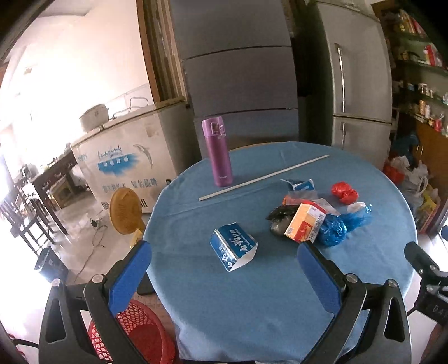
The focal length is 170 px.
Prompt: Looking at the blue milk carton seen at <233, 248>, how wide is it in metres?
Response: The span of the blue milk carton seen at <233, 248> from edge to edge is 0.081m.

Prompt: Camera distance of the yellow stool seen at <125, 214> in metres?
Response: Measured from the camera, the yellow stool seen at <125, 214> is 1.046m away.

Prompt: Can you see whether the purple flask seen at <217, 153> or the blue milk carton seen at <233, 248> is farther from the camera?
Response: Measured from the camera, the farther of the purple flask seen at <217, 153> and the blue milk carton seen at <233, 248> is the purple flask.

